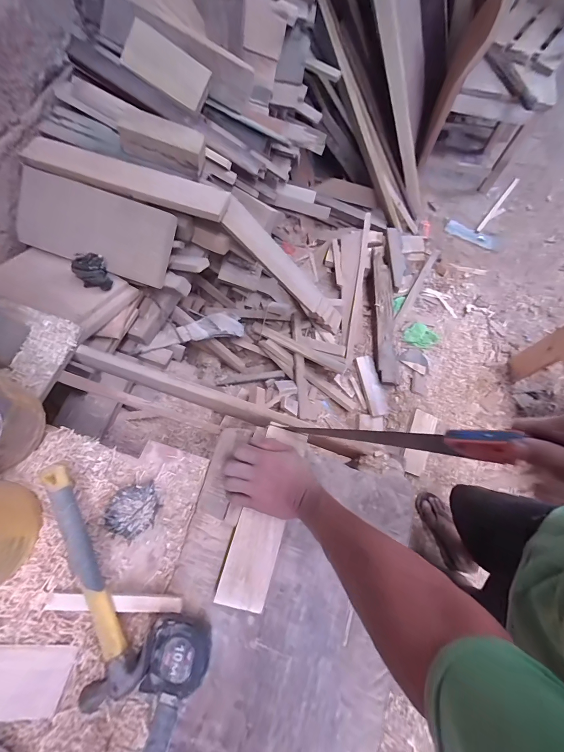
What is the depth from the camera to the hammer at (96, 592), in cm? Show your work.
Opposite edges: (54, 465), (94, 711)
Physical span across the view ~ 36.1 cm
Apparent span = sqrt((94 - 54)**2 + (711 - 465)**2) = 249 px
Focal length ~ 310 px
Distance = focal length * physical span / apparent span = 310 * 36.1 / 249 = 44.9 cm
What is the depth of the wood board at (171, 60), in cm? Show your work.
Opposite edges: (126, 38), (206, 98)
Physical span across the view ~ 27.7 cm
Apparent span = sqrt((206 - 126)**2 + (98 - 38)**2) = 100 px
Distance = focal length * physical span / apparent span = 310 * 27.7 / 100 = 85.9 cm
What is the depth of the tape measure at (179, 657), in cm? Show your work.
Opposite edges: (186, 614), (170, 695)
Physical span across the view ~ 11.4 cm
Apparent span = sqrt((186 - 170)**2 + (695 - 614)**2) = 83 px
Distance = focal length * physical span / apparent span = 310 * 11.4 / 83 = 42.6 cm
